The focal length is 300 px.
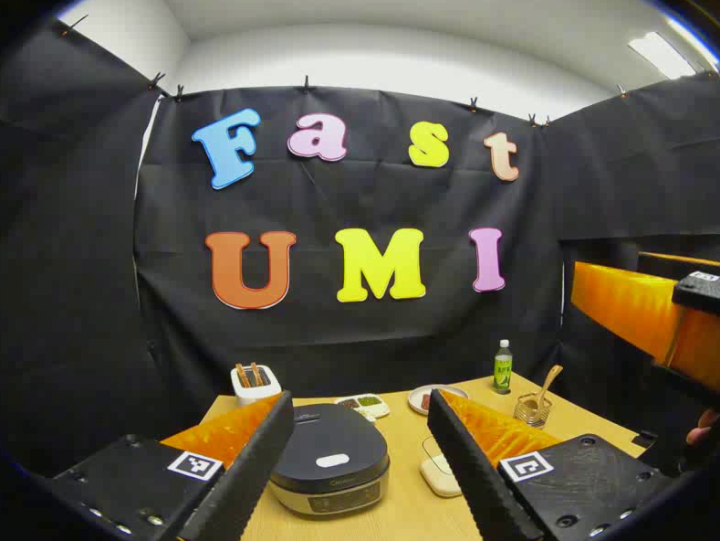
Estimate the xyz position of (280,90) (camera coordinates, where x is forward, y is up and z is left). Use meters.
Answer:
(0.943, 0.831, 0.333)

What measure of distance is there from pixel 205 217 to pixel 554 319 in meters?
1.467

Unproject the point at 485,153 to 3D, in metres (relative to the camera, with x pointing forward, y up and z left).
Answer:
(1.062, 0.567, -0.524)

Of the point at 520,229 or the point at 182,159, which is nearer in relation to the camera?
the point at 182,159

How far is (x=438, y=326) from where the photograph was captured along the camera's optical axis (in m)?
1.059

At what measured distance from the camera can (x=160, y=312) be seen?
2.779 feet

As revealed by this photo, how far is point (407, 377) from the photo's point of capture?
1044 millimetres

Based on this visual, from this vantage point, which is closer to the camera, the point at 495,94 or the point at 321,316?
the point at 321,316

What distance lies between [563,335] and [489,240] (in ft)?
1.945

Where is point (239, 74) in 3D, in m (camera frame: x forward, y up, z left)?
(0.937, 0.989, 0.553)

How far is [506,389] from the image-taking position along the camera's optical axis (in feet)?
2.585

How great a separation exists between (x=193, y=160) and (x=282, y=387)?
0.989m

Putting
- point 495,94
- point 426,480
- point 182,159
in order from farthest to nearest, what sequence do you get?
point 495,94
point 182,159
point 426,480

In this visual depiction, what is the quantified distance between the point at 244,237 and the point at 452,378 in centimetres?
99.9

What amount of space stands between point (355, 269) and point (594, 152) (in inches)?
47.04

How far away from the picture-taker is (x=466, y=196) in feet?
3.463

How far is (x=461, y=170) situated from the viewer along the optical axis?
1.062m

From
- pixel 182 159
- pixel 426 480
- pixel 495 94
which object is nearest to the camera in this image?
pixel 426 480

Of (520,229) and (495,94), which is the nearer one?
(520,229)

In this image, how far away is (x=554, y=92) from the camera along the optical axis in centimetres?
120.7

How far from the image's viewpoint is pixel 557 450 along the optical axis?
2.46 inches

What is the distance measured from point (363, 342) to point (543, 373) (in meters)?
0.838

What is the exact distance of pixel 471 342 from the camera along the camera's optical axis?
106.8 cm
